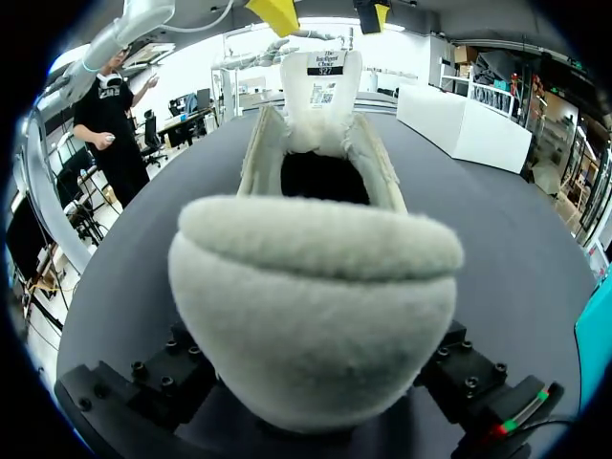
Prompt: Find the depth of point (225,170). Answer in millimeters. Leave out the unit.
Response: 302

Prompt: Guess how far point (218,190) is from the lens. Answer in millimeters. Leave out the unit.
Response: 254

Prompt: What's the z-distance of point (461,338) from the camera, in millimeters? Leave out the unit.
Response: 59

